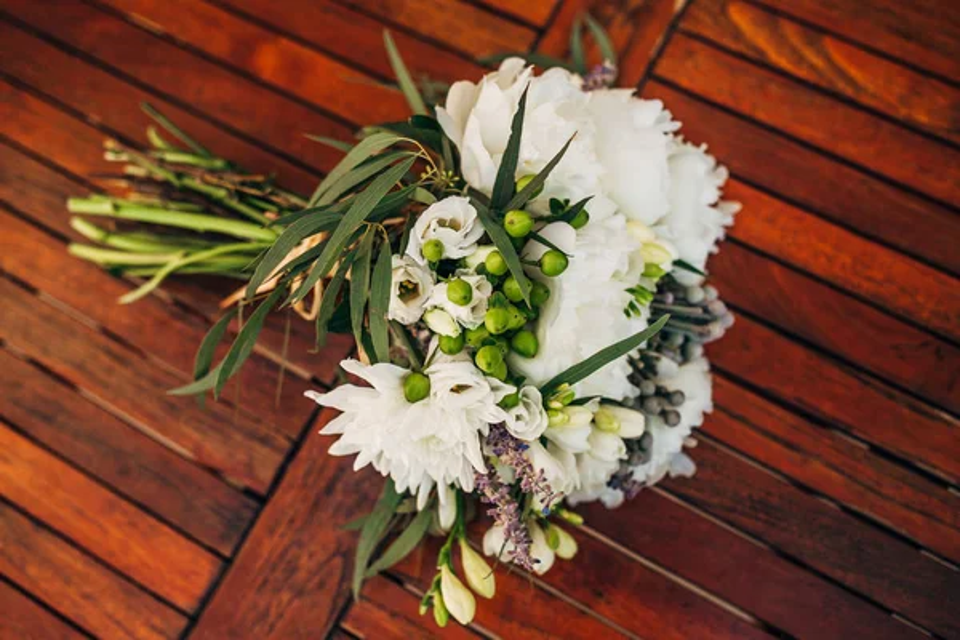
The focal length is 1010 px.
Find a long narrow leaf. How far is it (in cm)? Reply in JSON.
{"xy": [604, 357], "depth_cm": 55.3}
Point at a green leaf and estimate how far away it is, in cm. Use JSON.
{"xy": [352, 224], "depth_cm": 56.6}
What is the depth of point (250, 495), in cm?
79.3
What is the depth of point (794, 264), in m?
0.833
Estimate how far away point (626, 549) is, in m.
0.777
